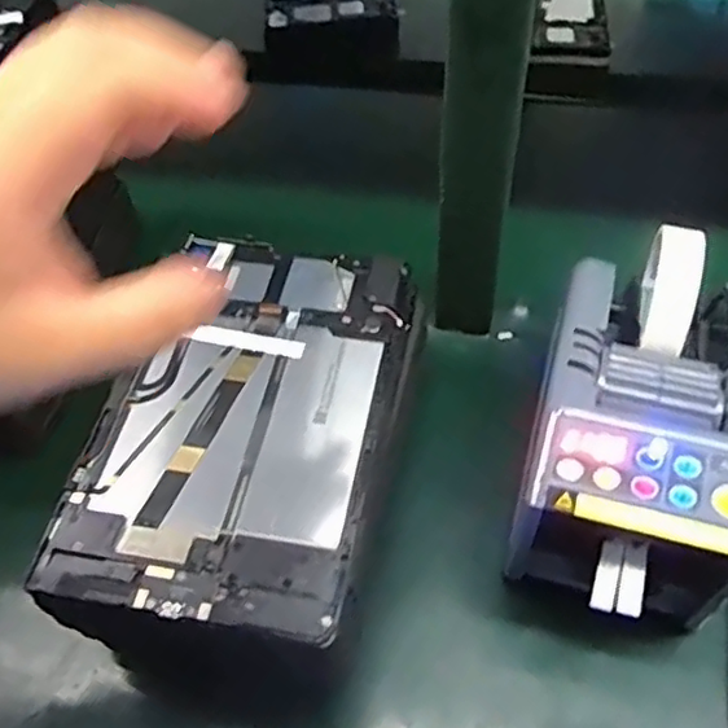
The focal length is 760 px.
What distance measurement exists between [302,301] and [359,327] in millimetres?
40

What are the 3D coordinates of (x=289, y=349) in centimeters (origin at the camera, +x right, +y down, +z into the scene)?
(-4.3, -0.9, 43.7)

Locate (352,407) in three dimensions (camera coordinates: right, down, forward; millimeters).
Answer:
(-6, 23, 411)

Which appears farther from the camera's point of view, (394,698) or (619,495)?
(394,698)

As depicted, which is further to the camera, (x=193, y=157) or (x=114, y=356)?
(x=193, y=157)

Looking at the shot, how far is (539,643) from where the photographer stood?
0.430 metres

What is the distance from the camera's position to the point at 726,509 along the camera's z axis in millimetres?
337

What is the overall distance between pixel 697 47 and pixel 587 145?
631mm

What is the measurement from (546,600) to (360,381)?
169 millimetres

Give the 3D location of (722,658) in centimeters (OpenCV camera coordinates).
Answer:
(20.1, 16.5, 42.7)

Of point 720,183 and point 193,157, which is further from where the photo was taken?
point 720,183

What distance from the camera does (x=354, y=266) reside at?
0.472m

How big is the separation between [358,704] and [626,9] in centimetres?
124.7

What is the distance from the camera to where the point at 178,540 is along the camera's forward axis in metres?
0.367

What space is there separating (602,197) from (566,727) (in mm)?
583

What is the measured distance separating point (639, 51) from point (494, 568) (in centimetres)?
115.3

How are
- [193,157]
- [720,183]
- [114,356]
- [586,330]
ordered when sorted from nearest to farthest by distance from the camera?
[114,356] → [586,330] → [193,157] → [720,183]

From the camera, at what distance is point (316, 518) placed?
1.216 feet

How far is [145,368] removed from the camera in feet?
1.409

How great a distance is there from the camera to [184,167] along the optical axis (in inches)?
26.13

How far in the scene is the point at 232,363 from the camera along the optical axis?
43.3 cm

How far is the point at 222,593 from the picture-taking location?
34.9 centimetres

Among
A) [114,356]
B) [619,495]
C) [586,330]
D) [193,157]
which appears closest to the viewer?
[114,356]
